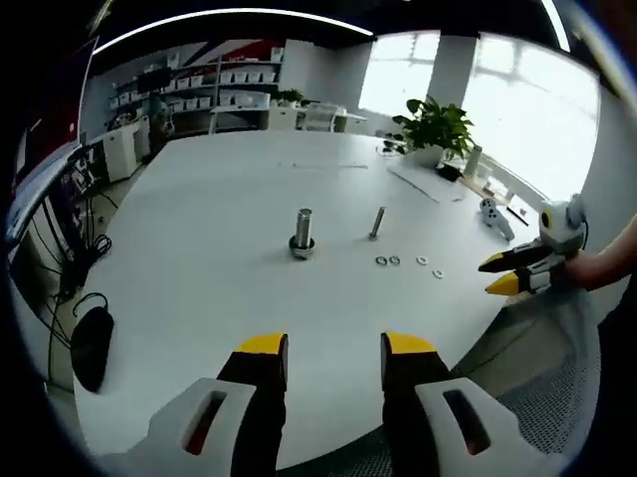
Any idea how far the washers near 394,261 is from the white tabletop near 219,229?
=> My estimate is 11.3 inches.
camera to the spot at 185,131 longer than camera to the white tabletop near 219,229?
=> yes
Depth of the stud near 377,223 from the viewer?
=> Estimated at 13.3 inches.
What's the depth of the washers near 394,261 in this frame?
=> It's about 12.6 inches away.
